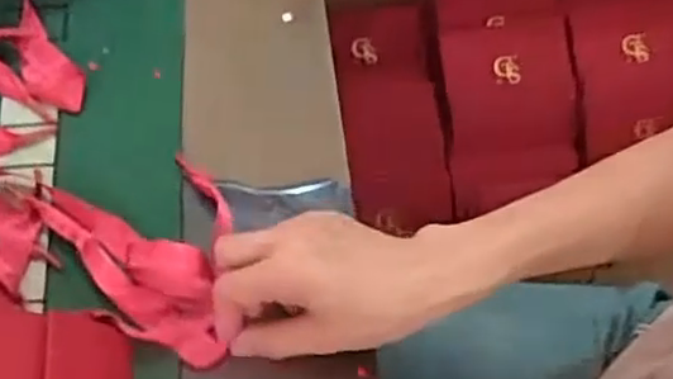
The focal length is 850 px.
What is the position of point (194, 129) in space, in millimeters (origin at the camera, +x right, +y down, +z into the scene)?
(-95, -40, 562)

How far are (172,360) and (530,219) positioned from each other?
0.705ft

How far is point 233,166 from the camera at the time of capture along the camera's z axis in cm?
56.3

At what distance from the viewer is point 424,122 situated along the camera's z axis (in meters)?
0.912

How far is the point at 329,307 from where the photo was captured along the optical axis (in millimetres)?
449

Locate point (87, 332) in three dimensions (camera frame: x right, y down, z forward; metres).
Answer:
(-0.137, 0.079, 0.459)

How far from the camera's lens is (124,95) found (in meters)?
0.560

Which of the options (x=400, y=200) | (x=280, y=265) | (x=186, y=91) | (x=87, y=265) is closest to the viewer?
(x=280, y=265)

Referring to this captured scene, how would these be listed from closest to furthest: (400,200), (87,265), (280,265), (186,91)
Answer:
(280,265) → (87,265) → (186,91) → (400,200)

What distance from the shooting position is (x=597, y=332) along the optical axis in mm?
584

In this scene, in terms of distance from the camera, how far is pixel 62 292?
499 millimetres

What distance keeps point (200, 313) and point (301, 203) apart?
101mm

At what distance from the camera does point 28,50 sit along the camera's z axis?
0.562 metres

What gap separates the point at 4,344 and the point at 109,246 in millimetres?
100

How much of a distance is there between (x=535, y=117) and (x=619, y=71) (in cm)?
10.2

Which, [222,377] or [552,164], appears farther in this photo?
[552,164]

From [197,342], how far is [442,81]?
1.681ft

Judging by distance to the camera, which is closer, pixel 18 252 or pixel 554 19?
pixel 18 252

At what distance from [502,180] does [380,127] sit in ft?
0.486

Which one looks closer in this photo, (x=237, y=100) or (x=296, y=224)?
(x=296, y=224)

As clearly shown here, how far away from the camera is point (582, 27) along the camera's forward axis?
36.56 inches

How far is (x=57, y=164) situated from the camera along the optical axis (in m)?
0.541

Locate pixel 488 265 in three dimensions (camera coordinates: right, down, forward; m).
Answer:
(0.079, 0.040, 0.450)
